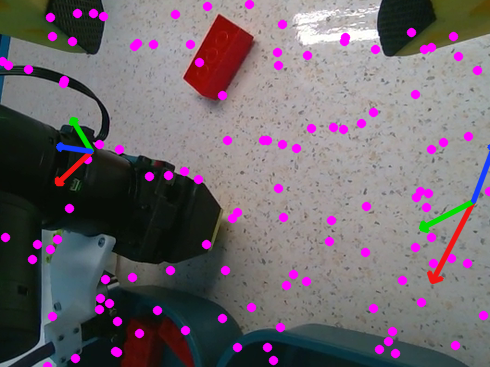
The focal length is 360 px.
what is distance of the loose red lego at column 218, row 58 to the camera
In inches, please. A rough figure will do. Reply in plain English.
The photo places the loose red lego at column 218, row 58 at a depth of 12 inches.

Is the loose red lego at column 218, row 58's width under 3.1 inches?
yes

